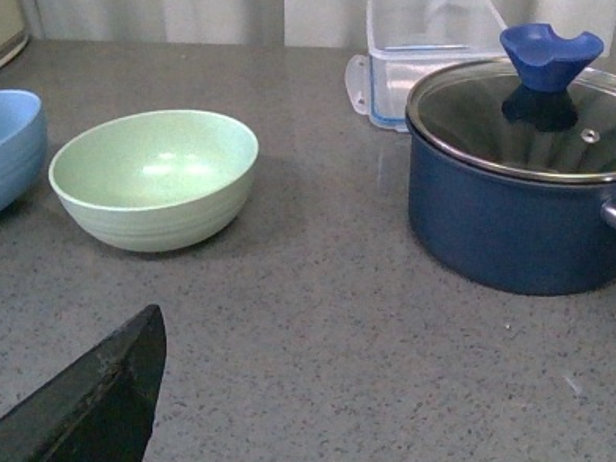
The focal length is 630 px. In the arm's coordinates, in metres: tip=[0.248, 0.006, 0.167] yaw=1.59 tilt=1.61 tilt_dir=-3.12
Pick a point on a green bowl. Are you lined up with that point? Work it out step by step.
Green bowl: at (151, 181)
Going straight down, the gripper lands: below the image
Gap right in the image ≈ -0.172 m
Gap up in the image ≈ 0.337 m
Image right, in the arm's axes = (cos(yaw), sin(yaw)) = (cos(1.59), sin(1.59)) = (-0.019, 1.000)
Image up, in the arm's axes = (-sin(yaw), cos(yaw)) = (-1.000, -0.019)
Move = gap right × image right + gap up × image up = -0.172 × (-0.019, 1.000) + 0.337 × (-1.000, -0.019) = (-0.334, -0.178) m
New position = tip + move = (0.248, 0.006) + (-0.334, -0.178) = (-0.086, -0.172) m
Distance to move = √((-0.334)² + (-0.178)²) = 0.378 m
Lined up (within 0.02 m)? 0.378 ≥ 0.02, so no
